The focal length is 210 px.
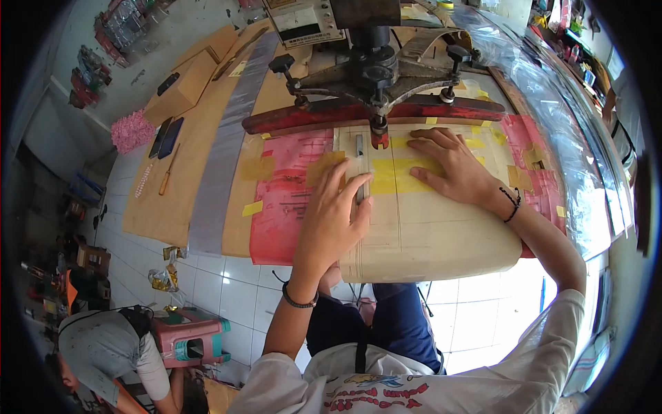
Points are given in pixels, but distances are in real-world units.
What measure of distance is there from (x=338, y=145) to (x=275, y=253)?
0.21m

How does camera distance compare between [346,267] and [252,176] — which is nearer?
[346,267]

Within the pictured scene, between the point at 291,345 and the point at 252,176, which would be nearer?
the point at 291,345

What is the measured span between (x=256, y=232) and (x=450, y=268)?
0.32m

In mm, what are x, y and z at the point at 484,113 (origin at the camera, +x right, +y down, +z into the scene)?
(275, -156, 269)

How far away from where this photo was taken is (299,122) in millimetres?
348

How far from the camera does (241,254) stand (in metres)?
0.33

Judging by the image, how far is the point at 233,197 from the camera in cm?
37.7

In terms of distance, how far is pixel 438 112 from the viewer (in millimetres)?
292

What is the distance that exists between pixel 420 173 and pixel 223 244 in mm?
356

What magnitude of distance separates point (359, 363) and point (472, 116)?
55.3 centimetres

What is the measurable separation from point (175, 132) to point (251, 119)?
397 mm

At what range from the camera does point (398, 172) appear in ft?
1.05

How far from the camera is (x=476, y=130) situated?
1.024ft

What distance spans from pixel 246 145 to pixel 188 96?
39.7 cm

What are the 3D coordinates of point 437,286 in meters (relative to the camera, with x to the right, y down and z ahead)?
(0.588, 0.441, 0.950)

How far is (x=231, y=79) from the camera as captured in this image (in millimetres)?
555

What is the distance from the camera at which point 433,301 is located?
94.1cm

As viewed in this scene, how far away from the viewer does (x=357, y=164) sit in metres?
0.34

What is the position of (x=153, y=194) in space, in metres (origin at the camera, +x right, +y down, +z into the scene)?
(-0.493, -0.026, 0.453)

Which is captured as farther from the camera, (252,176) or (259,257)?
(252,176)
